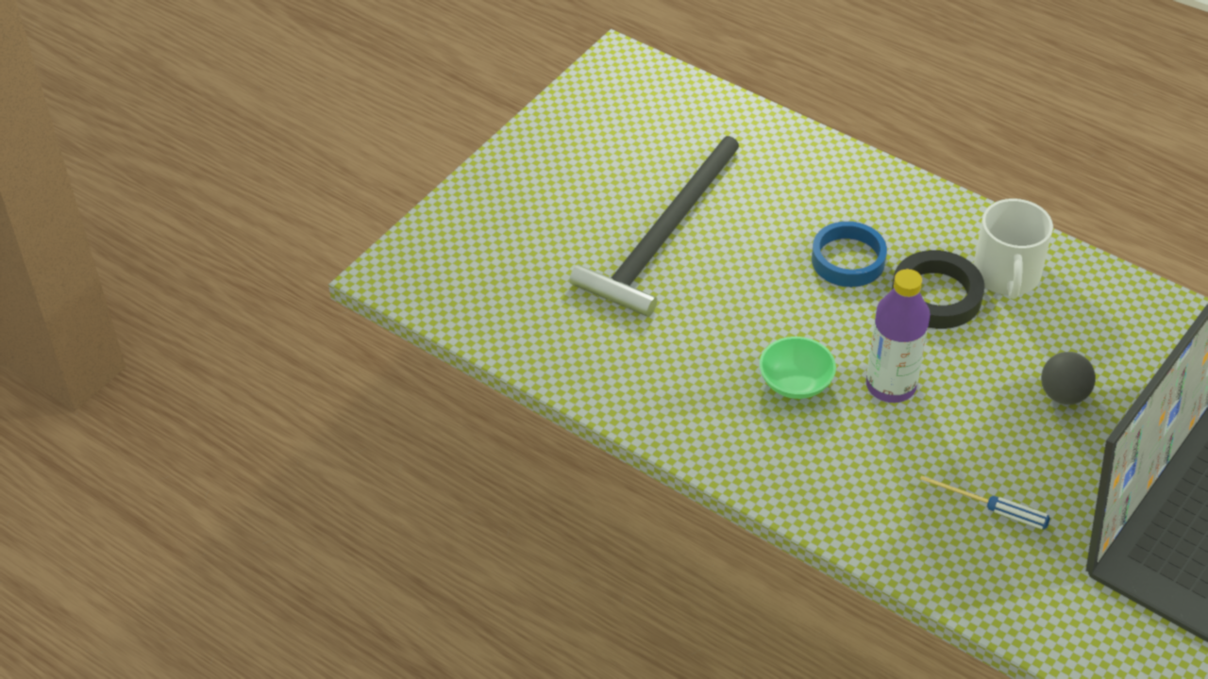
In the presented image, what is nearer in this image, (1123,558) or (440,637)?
(1123,558)

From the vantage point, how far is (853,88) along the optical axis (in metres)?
3.554

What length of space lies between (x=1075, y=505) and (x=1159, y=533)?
9.6 centimetres

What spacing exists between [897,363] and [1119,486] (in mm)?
302

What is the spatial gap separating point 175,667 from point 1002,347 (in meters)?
1.271

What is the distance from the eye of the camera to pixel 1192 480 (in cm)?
213.8

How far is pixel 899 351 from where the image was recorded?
216.4 centimetres

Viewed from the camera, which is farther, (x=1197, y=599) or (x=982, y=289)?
(x=982, y=289)

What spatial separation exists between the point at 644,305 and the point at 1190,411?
648 millimetres

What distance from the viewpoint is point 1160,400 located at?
1997 mm

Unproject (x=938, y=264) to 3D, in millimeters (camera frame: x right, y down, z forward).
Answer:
(416, -93, 2359)

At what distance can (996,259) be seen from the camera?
231.2 centimetres

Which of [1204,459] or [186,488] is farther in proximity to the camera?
[186,488]

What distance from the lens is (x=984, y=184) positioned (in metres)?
3.380

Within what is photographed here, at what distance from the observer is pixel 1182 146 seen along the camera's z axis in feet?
11.291

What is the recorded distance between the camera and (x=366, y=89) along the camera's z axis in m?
3.563

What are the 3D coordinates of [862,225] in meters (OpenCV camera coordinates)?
(0.326, -0.144, 2.395)
